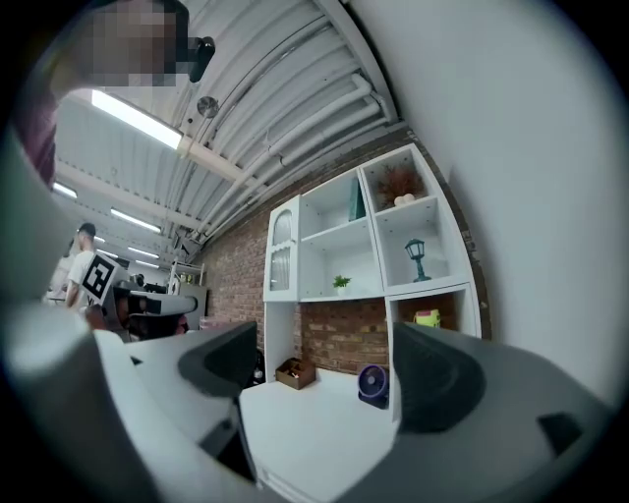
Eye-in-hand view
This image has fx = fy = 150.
Find the distance between the surface at (225, 308) and the camera. No need to be exact. Tell me briefly. Around 1.8 metres.
What's the straight distance from the point at (428, 317) over to the surface at (211, 176)? No need to be exact. Tell me briefly. I get 2.7 metres.
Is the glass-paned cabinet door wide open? No, it's closed.
Can you see whether the surface at (271, 196) or the point at (428, 317) is farther from the camera? Tell me briefly. The surface at (271, 196).
Looking at this photo, is the surface at (310, 211) or the surface at (211, 176) farther from where the picture was taken? Tell me briefly. The surface at (211, 176) is the farther one.
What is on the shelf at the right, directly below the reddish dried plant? A teal lantern-style lamp
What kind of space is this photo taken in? It is a large indoor room with a white ceiling, exposed pipes and strip lights.
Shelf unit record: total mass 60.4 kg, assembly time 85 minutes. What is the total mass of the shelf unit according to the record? 60.4 kg
